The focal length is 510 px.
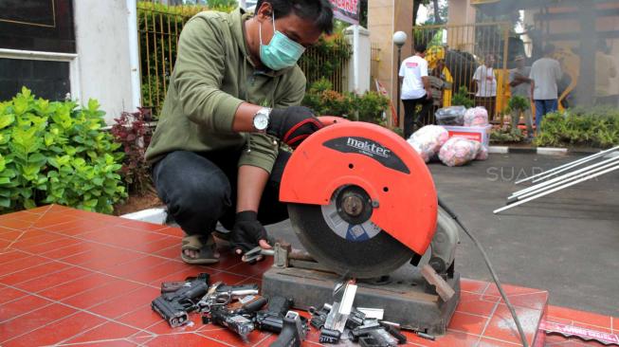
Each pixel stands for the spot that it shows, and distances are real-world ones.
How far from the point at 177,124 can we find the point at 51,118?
7.03 feet

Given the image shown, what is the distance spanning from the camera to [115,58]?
473cm

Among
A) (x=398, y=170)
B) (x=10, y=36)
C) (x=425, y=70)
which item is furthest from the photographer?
(x=425, y=70)

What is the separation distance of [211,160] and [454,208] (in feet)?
11.4

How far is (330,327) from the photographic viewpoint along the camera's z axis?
5.39ft

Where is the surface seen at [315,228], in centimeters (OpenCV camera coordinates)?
(2, 20, 180)

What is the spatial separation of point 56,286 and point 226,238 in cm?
83

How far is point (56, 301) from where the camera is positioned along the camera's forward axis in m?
1.96

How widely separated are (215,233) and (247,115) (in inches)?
40.0

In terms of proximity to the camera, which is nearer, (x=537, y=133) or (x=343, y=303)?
(x=343, y=303)

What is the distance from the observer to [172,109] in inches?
95.1

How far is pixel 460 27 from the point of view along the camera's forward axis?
43.9 feet

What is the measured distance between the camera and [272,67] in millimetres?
2371

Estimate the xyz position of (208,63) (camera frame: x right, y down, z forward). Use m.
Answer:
(-0.44, -0.47, 2.20)

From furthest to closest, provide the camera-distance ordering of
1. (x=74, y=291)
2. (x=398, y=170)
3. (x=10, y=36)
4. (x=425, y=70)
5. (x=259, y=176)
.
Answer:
1. (x=425, y=70)
2. (x=10, y=36)
3. (x=259, y=176)
4. (x=74, y=291)
5. (x=398, y=170)

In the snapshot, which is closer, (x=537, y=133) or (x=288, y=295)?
(x=288, y=295)

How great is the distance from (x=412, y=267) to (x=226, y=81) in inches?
47.1

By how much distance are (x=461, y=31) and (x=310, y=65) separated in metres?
6.55

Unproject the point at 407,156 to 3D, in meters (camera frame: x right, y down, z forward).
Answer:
(0.31, -0.05, 1.61)

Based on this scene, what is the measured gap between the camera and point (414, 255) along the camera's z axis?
171 centimetres

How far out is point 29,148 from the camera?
3500mm

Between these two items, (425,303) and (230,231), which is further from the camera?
(230,231)

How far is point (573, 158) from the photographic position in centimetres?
862
